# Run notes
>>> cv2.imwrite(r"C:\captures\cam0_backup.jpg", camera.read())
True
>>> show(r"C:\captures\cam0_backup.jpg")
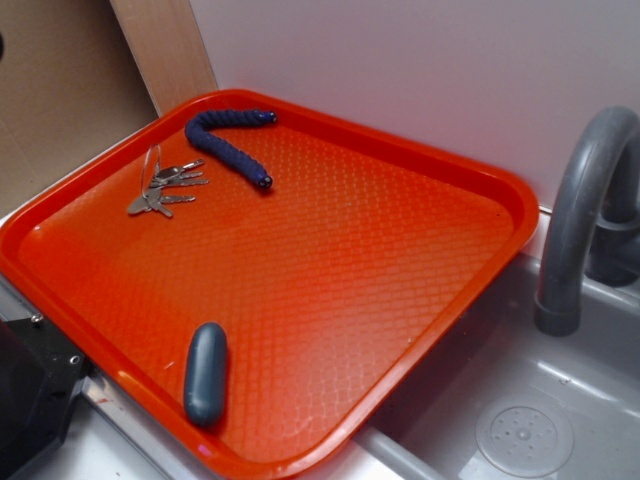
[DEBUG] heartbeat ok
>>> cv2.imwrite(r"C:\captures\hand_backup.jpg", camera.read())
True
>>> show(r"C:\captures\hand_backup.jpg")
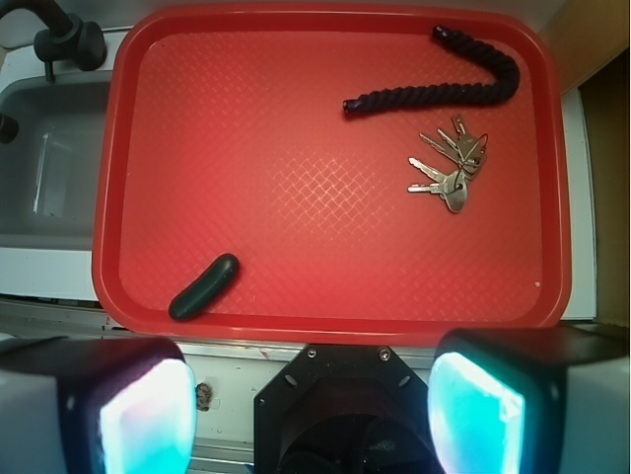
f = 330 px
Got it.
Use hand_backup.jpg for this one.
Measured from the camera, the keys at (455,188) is 11.4 inches away.
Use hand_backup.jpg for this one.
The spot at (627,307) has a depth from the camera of 9.9 inches.
